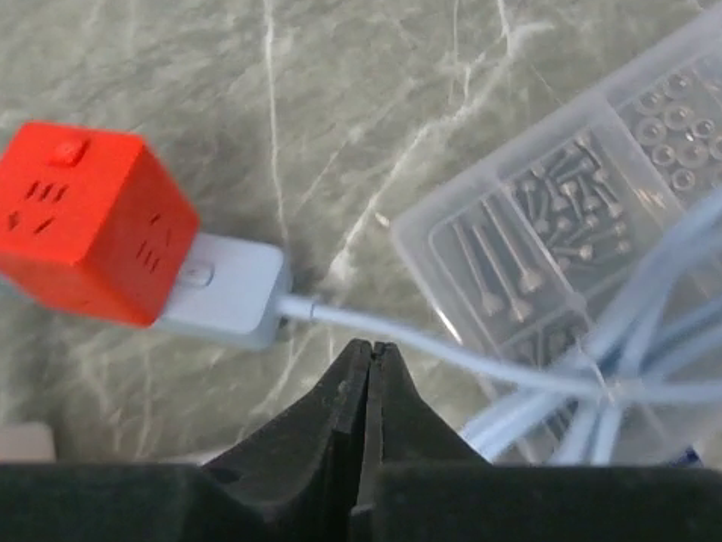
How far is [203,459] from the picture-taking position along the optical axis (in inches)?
12.85

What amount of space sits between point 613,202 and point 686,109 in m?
0.051

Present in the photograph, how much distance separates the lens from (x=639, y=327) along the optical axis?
0.215 metres

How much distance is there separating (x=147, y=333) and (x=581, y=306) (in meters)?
0.213

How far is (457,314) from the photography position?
0.300 m

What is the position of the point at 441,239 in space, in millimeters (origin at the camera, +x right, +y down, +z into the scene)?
(38, -14, 304)

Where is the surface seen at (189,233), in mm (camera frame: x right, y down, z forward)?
(-77, -17, 304)

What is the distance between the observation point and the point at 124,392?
34.0 centimetres

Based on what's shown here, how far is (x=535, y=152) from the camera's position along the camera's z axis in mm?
296

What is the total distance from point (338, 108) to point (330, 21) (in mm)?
44

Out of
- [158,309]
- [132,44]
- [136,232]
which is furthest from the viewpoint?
[132,44]

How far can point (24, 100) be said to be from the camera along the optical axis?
36.7 cm

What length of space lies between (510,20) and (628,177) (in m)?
0.092

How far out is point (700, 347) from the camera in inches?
8.68

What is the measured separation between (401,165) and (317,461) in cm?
24.6

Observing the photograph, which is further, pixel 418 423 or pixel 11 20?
pixel 11 20

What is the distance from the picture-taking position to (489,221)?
299 millimetres

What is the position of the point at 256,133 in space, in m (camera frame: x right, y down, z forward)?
(-0.052, -0.069, 0.332)

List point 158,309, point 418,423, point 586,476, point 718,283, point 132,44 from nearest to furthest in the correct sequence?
point 586,476
point 418,423
point 718,283
point 158,309
point 132,44

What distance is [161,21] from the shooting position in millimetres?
350

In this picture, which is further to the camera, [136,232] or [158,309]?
[158,309]

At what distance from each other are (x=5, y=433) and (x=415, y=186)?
228 millimetres

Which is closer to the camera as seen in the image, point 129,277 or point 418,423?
point 418,423
